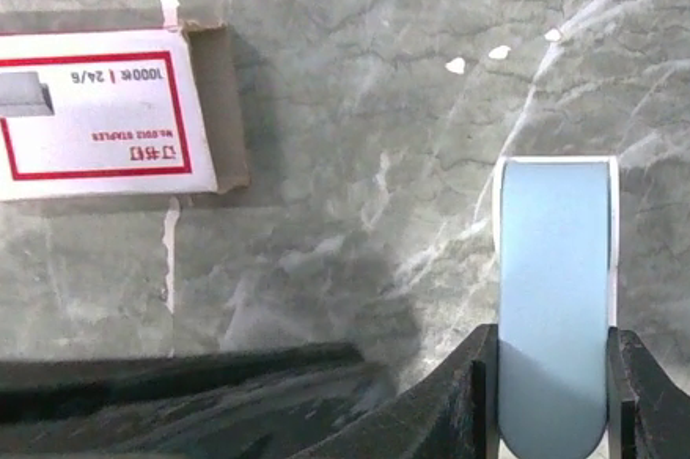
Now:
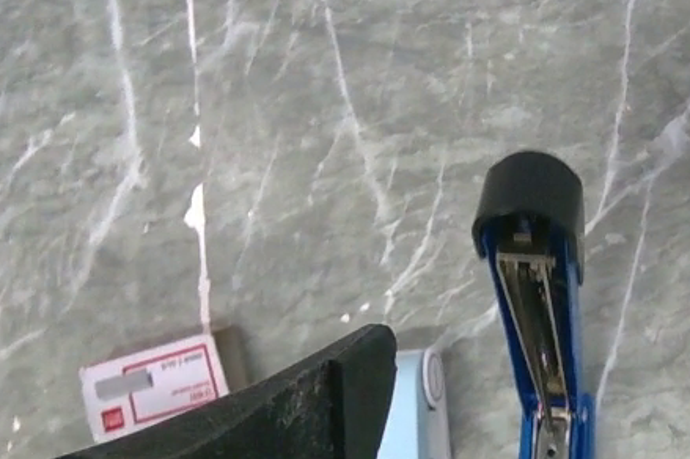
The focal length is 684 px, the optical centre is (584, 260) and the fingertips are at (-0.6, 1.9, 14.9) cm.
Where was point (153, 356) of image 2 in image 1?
[55, 52]
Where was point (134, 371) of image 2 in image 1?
[12, 74]
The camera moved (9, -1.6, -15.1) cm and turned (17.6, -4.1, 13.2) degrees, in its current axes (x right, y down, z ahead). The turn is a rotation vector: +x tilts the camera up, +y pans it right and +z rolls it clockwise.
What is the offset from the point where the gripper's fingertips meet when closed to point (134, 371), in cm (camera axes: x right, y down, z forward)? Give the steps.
Match in image 1: (12, 74)
Lens distortion: small
With the camera's turn undone = (12, 74) rotated by (-17.6, 4.1, -13.2) degrees = (92, 412)
Shift in x = 92 - 134 = -42 px
Pixels from centre = 92 - 584 = -492 px
Depth = (focal length * move right - pixels from centre * move ahead) / shift = (684 * 9 - (-492) * (-15.1)) / (-42) = (6156 - 7429.2) / (-42) = -1273.2 / (-42) = 30.3 cm
Right of the camera ~ -20.2 cm
Down from the camera ~ 5.0 cm
Offset = (right, down, depth) - fingertips = (-20.2, 5.0, 30.3) - (-0.6, 1.9, 14.9) = (-19.6, 3.1, 15.4) cm
Between the fingers? no
